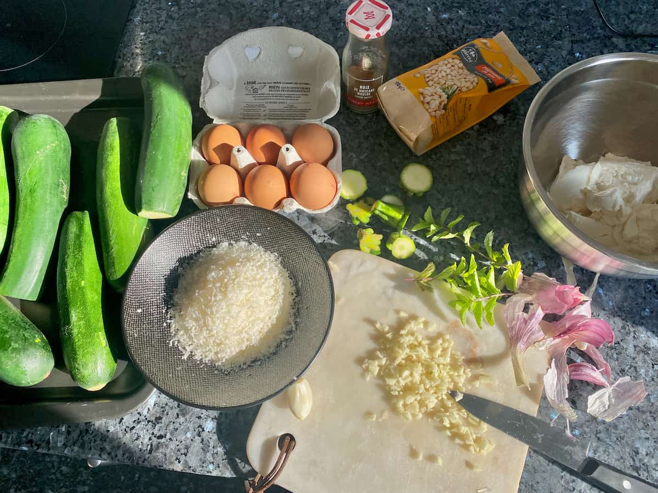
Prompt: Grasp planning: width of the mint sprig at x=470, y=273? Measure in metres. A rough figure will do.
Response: 0.09 metres or so.

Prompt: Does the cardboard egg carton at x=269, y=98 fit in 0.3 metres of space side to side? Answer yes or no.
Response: Yes.

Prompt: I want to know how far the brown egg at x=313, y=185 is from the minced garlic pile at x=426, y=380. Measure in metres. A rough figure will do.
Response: ~0.21 metres

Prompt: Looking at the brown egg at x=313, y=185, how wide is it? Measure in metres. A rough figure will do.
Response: Best guess: 0.05 metres.

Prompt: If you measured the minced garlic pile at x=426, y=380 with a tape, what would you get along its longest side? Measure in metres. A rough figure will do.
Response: Somewhere around 0.15 metres.

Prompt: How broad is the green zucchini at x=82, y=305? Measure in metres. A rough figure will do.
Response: 0.04 metres

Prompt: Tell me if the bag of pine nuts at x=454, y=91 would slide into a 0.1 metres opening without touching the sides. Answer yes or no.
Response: Yes.

